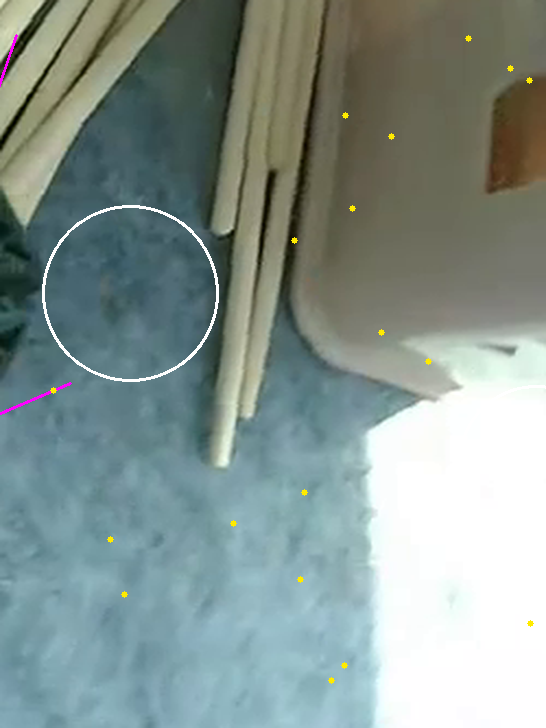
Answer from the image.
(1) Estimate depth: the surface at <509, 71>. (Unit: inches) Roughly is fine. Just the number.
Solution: 8
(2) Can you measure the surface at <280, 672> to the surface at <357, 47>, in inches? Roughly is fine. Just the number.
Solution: 6
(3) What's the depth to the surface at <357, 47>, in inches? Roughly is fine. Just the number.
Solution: 9
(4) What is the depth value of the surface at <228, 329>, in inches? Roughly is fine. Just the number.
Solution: 9
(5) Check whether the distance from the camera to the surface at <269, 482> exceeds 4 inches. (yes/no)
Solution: yes
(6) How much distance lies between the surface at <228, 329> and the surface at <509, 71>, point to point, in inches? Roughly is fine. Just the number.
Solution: 3
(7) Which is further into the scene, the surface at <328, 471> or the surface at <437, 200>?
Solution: surface at <328, 471>
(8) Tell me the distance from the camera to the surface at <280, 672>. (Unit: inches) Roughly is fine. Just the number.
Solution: 9
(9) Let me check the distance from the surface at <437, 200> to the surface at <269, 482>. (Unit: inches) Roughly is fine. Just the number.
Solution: 3
